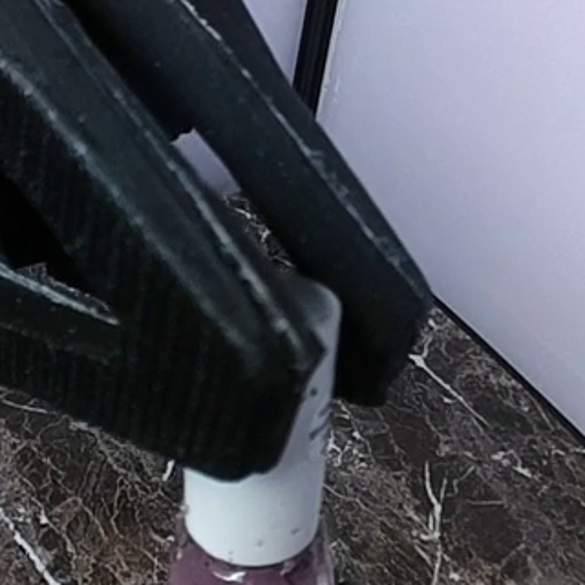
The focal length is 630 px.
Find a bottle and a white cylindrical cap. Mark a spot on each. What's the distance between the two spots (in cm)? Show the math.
Bottle: pixel (253, 584), depth ≈ 7.2 cm
White cylindrical cap: pixel (256, 520), depth ≈ 6.8 cm
Difference in the image plane ≈ 1.0 cm
Depth difference = 7.2 - 6.8 = 0.4 cm
Straight-line distance = √(difference in the image plane² + depth difference²) = √(1.0² + 0.4²) = 1.1 cm
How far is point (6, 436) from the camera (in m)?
0.492
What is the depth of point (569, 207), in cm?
56.3
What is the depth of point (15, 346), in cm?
7.0
